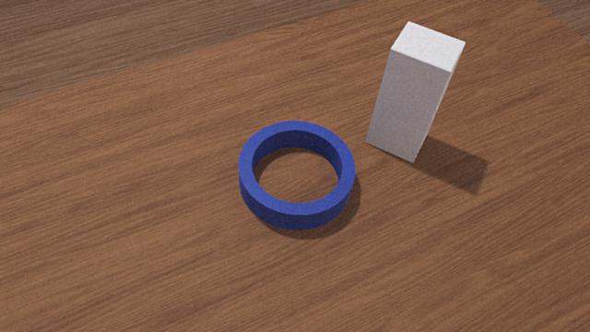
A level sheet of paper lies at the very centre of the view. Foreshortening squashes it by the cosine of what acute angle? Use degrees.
37°
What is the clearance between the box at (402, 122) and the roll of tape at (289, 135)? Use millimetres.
32mm
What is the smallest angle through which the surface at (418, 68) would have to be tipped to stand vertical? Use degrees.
0°
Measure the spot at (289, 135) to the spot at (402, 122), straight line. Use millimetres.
99mm
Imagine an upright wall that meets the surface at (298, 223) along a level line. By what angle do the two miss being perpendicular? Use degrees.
90°
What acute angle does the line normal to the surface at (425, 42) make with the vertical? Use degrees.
0°
